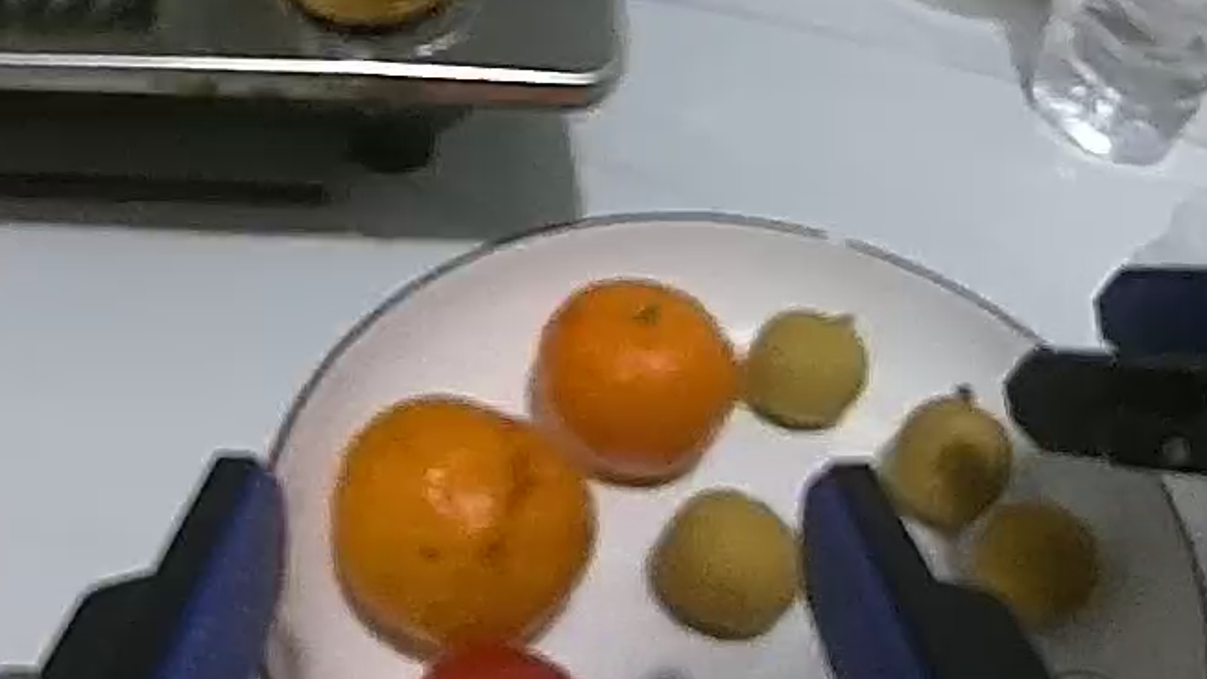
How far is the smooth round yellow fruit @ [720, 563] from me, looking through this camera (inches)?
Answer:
7
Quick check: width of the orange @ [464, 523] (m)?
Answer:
0.04
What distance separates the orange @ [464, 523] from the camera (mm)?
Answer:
169
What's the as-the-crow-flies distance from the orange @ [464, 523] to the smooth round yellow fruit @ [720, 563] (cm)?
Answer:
5
